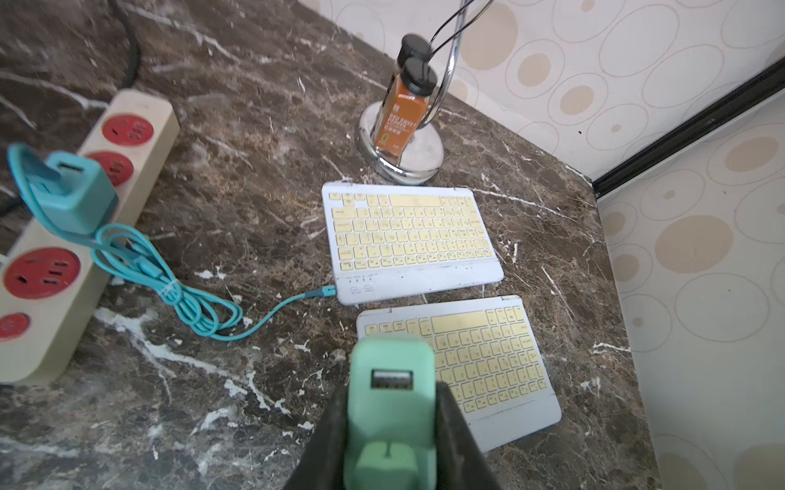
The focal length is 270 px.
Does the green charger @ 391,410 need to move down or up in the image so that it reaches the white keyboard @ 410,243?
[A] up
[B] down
[A] up
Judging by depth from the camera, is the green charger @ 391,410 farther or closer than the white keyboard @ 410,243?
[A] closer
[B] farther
[A] closer
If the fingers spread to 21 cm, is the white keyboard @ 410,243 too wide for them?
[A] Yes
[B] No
[B] No
